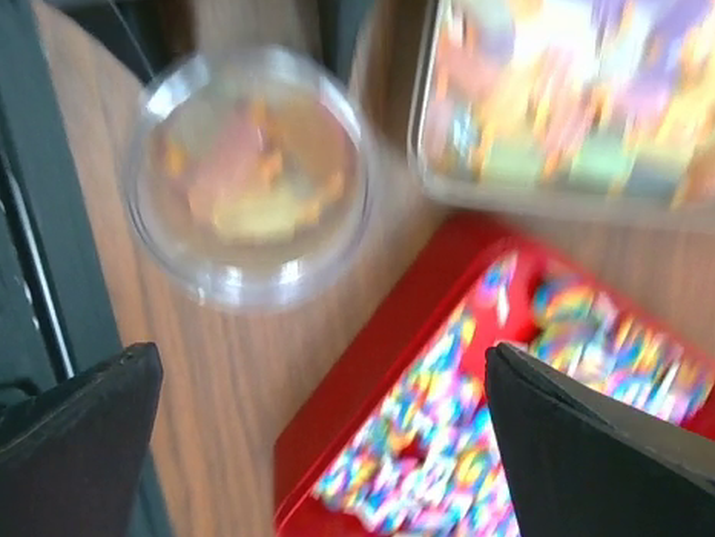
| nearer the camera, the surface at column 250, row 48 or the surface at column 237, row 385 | surface at column 250, row 48 |
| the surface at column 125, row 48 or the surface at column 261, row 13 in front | surface at column 125, row 48 |
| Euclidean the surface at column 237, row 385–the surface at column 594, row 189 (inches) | 7.8 |
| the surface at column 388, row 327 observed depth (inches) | 11.0 |
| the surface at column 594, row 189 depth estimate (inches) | 11.1 |
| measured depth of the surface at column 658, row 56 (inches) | 10.6 |
